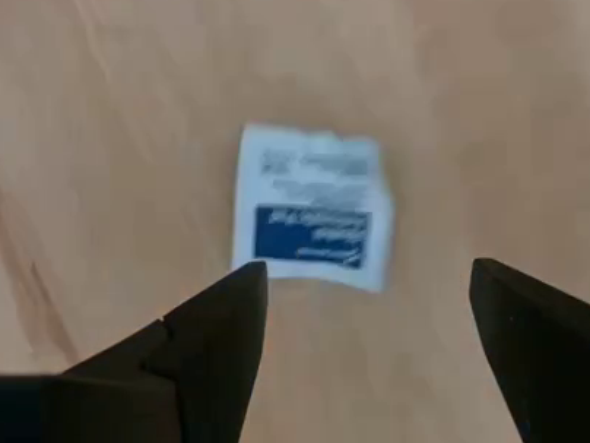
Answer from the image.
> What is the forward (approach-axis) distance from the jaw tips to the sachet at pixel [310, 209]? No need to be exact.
around 4 centimetres
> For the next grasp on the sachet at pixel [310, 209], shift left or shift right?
left
